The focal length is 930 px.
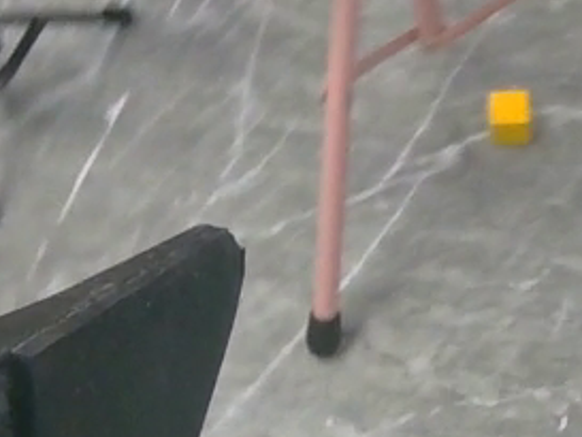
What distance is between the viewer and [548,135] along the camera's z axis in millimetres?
583

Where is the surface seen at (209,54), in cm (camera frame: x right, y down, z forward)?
(-5.4, -11.6, 68.0)

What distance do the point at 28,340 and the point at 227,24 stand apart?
0.60 metres

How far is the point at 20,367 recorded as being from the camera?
0.10m

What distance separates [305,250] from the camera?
1.934ft

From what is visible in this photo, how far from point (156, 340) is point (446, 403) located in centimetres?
42.0

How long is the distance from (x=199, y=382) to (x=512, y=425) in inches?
15.80

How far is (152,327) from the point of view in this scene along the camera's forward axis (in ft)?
0.41

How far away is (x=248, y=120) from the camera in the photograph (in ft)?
2.12

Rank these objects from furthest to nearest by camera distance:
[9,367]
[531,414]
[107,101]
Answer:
1. [107,101]
2. [531,414]
3. [9,367]

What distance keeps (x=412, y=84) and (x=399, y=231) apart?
0.11 metres

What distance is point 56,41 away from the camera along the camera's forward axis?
715 mm

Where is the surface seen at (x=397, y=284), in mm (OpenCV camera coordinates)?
(65, 40, 564)

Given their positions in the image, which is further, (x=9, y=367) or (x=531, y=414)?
(x=531, y=414)

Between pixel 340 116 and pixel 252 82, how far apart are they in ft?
0.64

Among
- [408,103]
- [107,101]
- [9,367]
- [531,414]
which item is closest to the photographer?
[9,367]

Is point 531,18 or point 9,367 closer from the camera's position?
point 9,367

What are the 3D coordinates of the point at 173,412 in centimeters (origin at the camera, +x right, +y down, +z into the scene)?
(-1.4, 2.5, 13.4)

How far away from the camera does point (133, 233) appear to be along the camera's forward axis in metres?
0.62

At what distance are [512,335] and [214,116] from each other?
255mm

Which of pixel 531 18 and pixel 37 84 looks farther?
pixel 37 84

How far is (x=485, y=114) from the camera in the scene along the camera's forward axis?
0.60m

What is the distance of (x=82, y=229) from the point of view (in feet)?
2.09
